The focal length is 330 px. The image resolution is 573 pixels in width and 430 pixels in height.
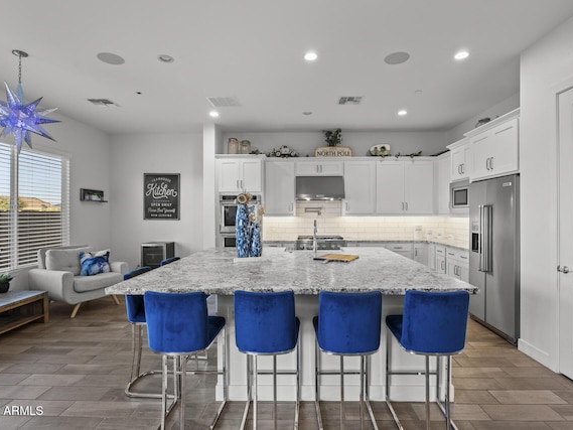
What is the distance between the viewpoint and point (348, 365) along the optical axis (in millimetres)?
2431

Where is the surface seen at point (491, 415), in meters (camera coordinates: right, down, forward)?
(1.43, 1.40, 2.25)

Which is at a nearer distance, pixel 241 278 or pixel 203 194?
pixel 241 278

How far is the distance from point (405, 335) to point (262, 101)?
368 centimetres

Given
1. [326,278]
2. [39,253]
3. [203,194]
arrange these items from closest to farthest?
[326,278] < [39,253] < [203,194]

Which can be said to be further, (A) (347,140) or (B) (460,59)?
(A) (347,140)

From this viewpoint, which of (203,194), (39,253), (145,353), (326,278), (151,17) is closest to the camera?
(326,278)

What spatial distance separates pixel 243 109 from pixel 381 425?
169 inches

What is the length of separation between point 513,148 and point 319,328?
2918 millimetres

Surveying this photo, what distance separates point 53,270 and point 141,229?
1959 millimetres

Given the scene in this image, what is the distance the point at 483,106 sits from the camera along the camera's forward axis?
476cm

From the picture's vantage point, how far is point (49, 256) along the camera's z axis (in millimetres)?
4646

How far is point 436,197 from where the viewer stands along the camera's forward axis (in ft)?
19.5

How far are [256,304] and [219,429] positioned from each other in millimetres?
960

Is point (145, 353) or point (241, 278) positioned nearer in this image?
point (241, 278)

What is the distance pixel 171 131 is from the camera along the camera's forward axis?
20.7 feet

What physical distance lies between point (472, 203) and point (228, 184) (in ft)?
12.7

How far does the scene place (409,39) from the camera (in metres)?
2.95

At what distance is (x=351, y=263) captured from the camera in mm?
2866

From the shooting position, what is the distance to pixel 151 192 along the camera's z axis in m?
6.45

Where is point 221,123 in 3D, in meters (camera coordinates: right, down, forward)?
(-1.14, -1.60, 5.75)

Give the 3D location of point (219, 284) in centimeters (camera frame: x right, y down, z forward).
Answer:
(-43, 44, 208)

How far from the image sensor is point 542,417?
2.20 metres
